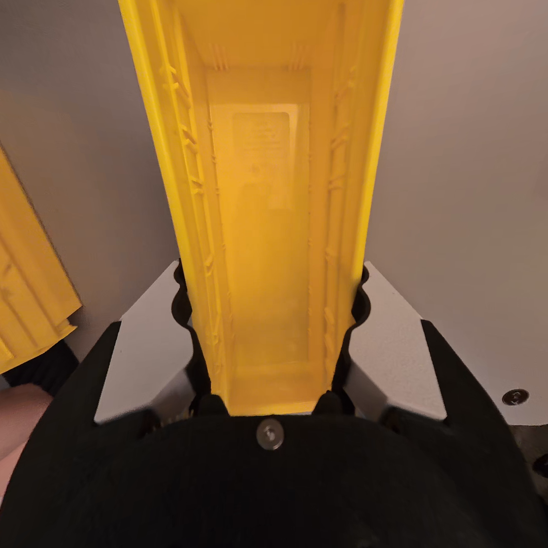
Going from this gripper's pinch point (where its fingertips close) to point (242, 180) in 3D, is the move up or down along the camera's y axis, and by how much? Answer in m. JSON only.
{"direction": "up", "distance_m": 0.062}

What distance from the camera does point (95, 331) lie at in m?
0.350

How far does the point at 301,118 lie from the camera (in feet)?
0.570

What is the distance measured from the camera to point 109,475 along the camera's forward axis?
0.044 m

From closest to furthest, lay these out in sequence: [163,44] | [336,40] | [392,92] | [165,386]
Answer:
1. [165,386]
2. [163,44]
3. [336,40]
4. [392,92]

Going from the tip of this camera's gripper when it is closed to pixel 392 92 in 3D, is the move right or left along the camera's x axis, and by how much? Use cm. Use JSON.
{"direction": "right", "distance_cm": 11.0}

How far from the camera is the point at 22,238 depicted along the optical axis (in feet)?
0.845

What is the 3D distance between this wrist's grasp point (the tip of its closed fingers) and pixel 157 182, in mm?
186

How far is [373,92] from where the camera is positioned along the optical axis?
3.76 inches

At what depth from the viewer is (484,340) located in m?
0.313

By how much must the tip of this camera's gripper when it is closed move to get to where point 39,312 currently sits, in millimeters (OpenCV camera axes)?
(-273, 58, 115)

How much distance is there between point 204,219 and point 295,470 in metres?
0.127

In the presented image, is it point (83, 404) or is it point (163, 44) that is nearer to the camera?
point (83, 404)

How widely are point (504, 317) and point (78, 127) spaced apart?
546 mm

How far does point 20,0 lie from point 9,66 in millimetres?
55

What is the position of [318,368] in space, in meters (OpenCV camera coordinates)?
(0.039, 0.083, 0.203)

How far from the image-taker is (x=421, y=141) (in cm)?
22.6

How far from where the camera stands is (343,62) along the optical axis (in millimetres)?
119

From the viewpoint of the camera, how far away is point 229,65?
0.515 feet

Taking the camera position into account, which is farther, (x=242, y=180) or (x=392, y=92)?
(x=392, y=92)

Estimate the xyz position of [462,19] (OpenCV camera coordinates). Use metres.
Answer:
(0.156, -0.210, 0.190)

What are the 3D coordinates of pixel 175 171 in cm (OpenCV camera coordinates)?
(-4.3, -4.5, 10.2)

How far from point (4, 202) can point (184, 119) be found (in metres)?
0.273

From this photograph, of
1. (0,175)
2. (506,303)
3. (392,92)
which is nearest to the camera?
(392,92)

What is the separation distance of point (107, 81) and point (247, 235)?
0.206 metres

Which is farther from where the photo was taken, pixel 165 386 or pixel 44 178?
pixel 44 178

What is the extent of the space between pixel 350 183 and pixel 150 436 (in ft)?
0.405
